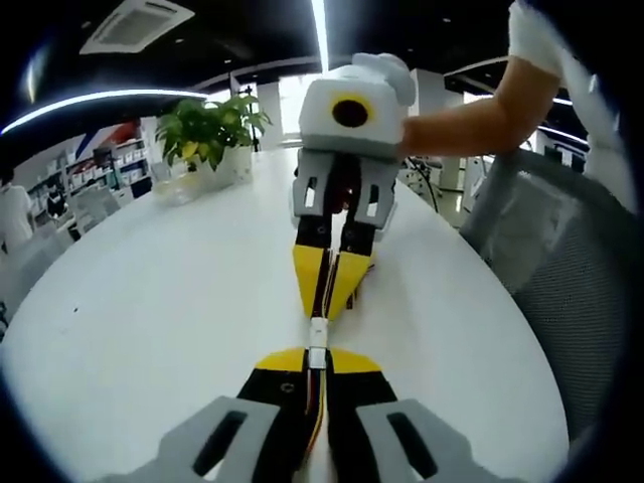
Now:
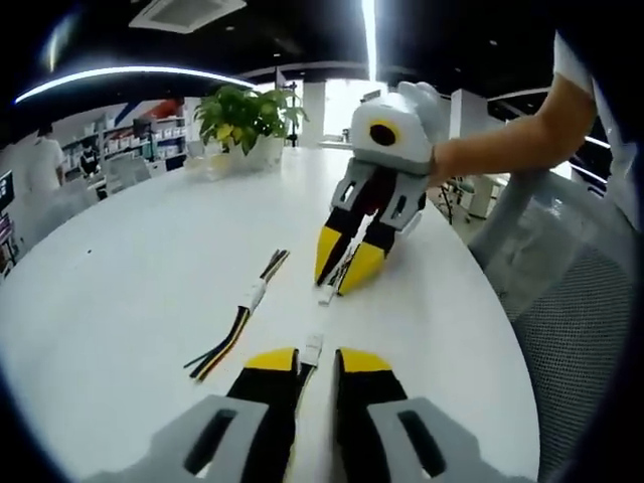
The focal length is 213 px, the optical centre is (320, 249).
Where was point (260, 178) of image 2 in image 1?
[232, 192]
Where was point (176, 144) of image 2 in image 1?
[139, 167]
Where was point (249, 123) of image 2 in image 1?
[213, 136]
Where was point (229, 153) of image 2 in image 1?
[197, 171]
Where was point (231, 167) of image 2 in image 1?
[202, 186]
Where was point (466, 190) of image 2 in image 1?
[434, 166]
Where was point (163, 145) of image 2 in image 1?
[126, 171]
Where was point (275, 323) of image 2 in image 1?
hidden
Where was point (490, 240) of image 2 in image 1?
[480, 224]
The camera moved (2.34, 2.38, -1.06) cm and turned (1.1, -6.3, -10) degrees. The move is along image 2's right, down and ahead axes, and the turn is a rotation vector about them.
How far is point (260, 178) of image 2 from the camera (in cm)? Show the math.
In image 1: (232, 192)
Lens distortion: too large to triangulate
Depth by eye ≈ 57.7 cm
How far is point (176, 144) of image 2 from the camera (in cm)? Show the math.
In image 1: (139, 167)
Lens distortion: too large to triangulate
Depth by eye ≈ 389.8 cm
